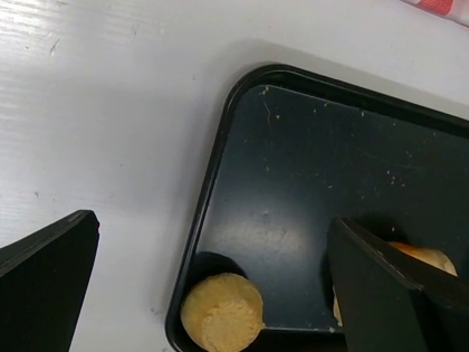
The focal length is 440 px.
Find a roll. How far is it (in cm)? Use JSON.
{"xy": [220, 313], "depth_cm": 32.6}
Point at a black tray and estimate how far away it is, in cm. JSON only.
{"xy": [340, 158], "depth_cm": 35.8}
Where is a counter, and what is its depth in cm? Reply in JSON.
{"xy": [38, 69], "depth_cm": 26.9}
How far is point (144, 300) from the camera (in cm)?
34.6
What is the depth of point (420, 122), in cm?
36.2
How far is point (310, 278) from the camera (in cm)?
39.0
